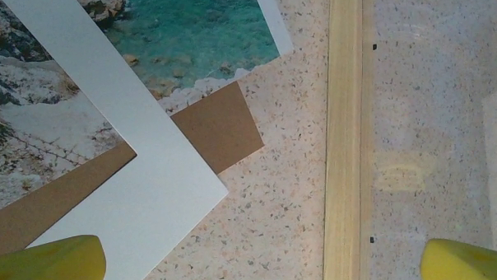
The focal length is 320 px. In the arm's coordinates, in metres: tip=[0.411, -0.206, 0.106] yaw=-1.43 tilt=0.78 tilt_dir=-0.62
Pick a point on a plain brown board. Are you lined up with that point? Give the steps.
Plain brown board: pixel (217, 124)
Going straight down, the gripper lands at: (165, 211)
Error right in the picture ≈ 0.030 m
Error up in the picture ≈ 0.047 m
Picture right, in the arm's axes = (cos(yaw), sin(yaw)) = (cos(-1.43), sin(-1.43)) = (0.140, -0.990)
Picture up, in the arm's axes = (-sin(yaw), cos(yaw)) = (0.990, 0.140)
Move = error right · picture right + error up · picture up = 0.030 · (0.140, -0.990) + 0.047 · (0.990, 0.140) = (0.051, -0.023) m
Target = tip + move = (0.411, -0.206) + (0.051, -0.023) = (0.462, -0.229) m
Distance to move = √(0.051² + (-0.023)²) = 0.056 m
Lined up (within 0.02 m)? 0.056 ≥ 0.02, so no
